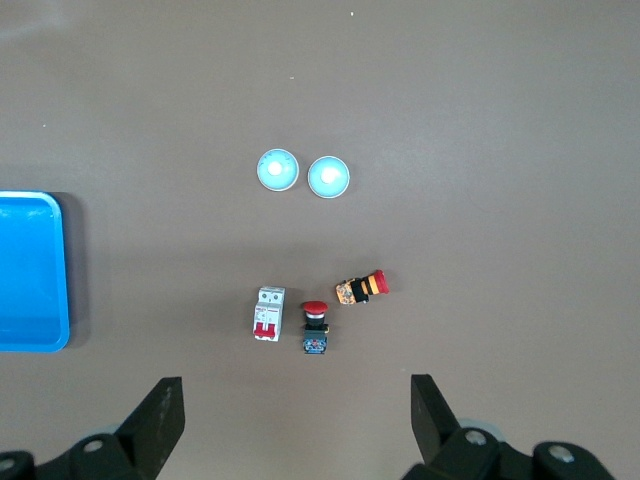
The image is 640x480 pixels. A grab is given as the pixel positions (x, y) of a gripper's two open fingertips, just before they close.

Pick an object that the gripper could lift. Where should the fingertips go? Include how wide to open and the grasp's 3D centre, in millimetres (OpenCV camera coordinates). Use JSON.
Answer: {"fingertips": [[251, 311], [288, 315]], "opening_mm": 56, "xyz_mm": [-80, 110, 594]}

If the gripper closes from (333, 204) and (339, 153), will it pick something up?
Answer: Yes

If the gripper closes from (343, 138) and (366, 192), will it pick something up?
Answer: No

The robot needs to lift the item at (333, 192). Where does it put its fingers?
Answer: [[307, 194], [351, 161]]

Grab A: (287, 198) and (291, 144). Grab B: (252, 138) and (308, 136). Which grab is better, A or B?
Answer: A

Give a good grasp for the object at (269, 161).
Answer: [[269, 196], [288, 145]]

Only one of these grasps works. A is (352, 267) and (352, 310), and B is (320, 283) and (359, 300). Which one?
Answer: A

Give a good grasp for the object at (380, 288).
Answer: [[355, 270], [367, 303]]

